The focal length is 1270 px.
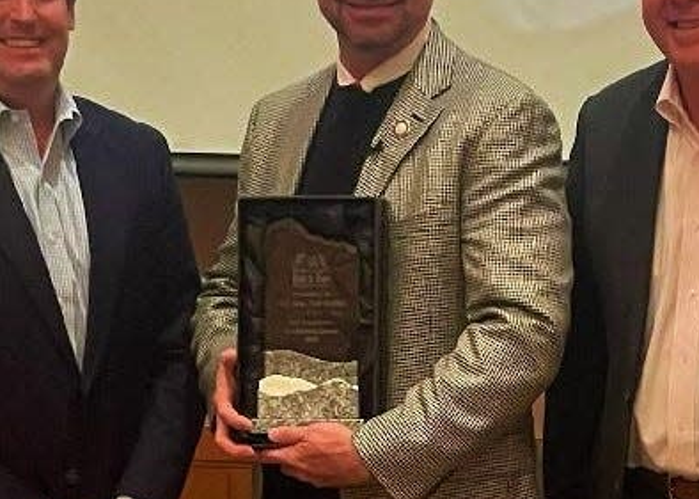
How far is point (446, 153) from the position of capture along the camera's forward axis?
1.55m

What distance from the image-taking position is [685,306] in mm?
1554

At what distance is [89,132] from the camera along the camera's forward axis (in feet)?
5.93

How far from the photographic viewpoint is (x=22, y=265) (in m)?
1.64

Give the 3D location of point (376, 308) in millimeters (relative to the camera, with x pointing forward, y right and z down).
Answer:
(1525, 33, 71)

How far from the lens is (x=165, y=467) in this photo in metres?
1.76

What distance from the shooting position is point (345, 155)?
166 centimetres

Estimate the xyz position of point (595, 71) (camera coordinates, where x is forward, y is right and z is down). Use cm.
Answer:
(255, 50, -36)

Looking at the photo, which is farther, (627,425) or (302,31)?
(302,31)

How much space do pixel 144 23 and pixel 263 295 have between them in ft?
4.01

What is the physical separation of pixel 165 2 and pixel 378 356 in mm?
1326

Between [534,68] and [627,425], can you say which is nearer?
[627,425]

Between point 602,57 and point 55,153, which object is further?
point 602,57

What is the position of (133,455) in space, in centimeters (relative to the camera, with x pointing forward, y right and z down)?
(176, -30, 29)

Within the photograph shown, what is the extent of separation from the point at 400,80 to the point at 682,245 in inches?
16.5

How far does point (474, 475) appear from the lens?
1576mm

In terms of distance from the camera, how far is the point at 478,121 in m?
1.56

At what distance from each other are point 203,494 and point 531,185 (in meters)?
1.42

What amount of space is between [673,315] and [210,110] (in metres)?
1.33

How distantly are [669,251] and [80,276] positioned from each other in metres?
0.78

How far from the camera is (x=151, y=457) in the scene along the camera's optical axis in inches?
69.0
